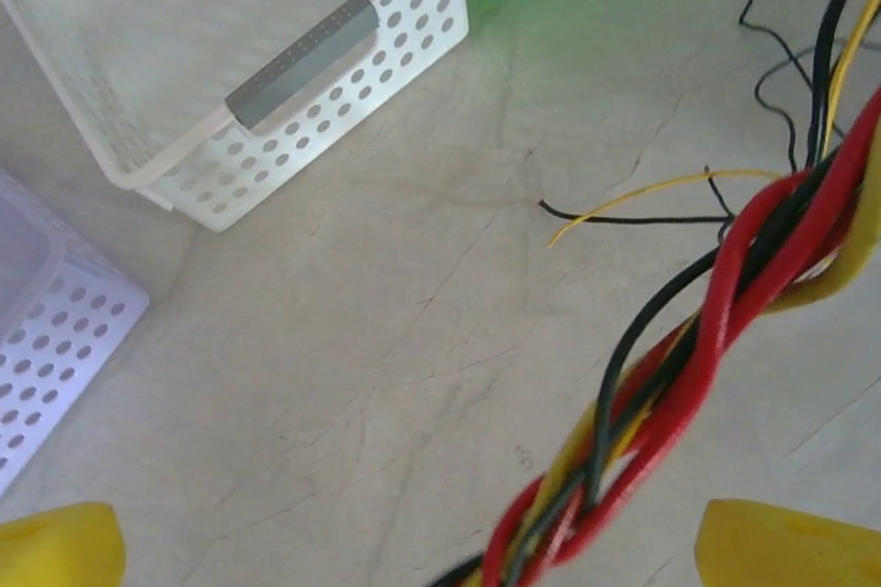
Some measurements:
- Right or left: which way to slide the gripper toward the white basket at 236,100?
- Left.
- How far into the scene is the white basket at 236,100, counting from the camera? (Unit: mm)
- 258mm.
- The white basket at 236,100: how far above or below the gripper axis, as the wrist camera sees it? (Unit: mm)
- 46mm up.
